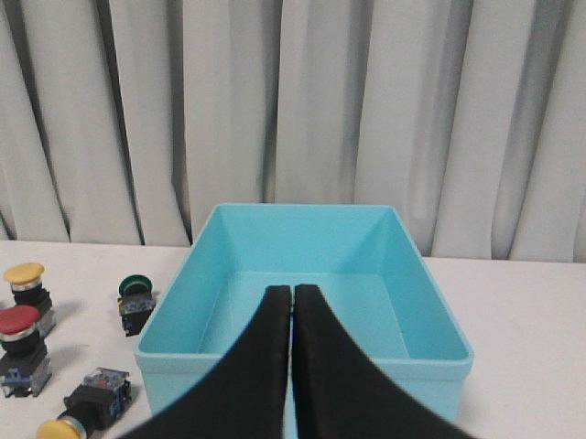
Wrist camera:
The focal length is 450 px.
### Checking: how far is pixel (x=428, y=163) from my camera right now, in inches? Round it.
25 in

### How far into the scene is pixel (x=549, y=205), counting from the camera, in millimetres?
629 mm

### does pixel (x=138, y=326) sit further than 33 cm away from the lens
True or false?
true

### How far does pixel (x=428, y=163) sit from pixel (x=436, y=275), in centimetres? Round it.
16 cm

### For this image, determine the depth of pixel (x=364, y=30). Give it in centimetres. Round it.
59 cm

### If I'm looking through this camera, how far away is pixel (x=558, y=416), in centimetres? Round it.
40 cm

